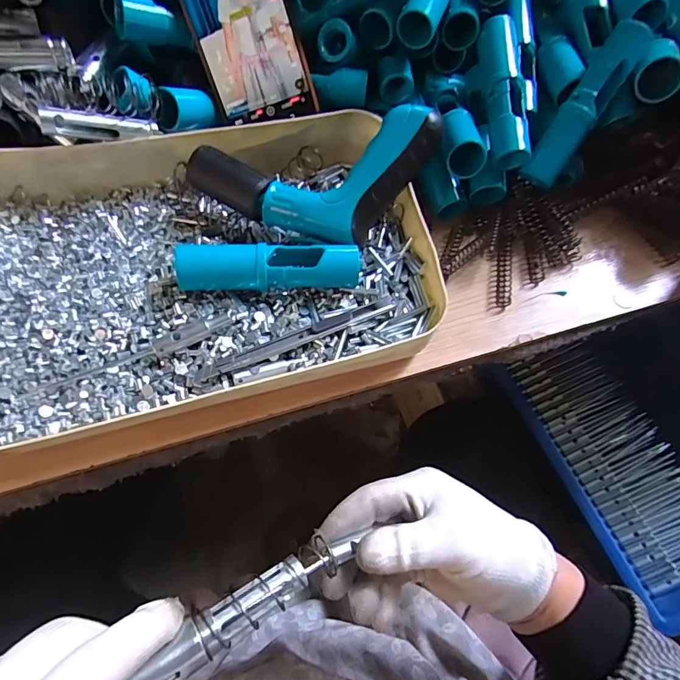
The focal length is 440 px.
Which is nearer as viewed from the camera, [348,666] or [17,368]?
[17,368]

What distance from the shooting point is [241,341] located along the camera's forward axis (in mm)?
290

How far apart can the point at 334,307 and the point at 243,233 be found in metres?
0.108

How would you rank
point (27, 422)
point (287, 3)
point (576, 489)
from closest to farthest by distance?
point (27, 422), point (287, 3), point (576, 489)

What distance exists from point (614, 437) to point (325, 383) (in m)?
0.420

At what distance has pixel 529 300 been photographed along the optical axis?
35.3 cm

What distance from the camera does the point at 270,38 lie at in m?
0.344

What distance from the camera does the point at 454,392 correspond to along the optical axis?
0.671 metres

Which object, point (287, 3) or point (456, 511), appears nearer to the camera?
point (456, 511)

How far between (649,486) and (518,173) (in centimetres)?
40.5

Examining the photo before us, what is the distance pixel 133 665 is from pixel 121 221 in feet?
1.007

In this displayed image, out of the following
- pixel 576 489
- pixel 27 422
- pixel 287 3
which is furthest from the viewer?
pixel 576 489

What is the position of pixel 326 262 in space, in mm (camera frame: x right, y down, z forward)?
(-9, -52, 293)

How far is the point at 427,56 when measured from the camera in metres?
0.394

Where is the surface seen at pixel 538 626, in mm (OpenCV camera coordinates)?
(121, 175, 260)

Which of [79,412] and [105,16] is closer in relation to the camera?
[79,412]

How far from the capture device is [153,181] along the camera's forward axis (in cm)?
37.1

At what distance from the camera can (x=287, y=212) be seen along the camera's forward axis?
31.6cm

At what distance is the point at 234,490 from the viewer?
841 mm

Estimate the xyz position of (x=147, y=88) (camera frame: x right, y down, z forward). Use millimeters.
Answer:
(-142, -185, 326)

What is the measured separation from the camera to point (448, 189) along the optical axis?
0.376 metres

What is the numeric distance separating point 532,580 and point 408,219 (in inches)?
10.03
